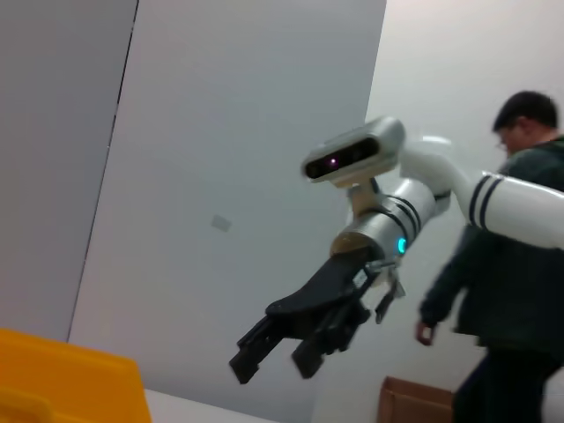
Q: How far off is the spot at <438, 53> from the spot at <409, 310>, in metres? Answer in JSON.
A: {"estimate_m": 1.214}
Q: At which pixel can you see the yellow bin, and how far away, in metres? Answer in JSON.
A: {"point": [63, 378], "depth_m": 0.494}
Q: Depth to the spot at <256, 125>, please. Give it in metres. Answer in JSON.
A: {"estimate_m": 0.889}
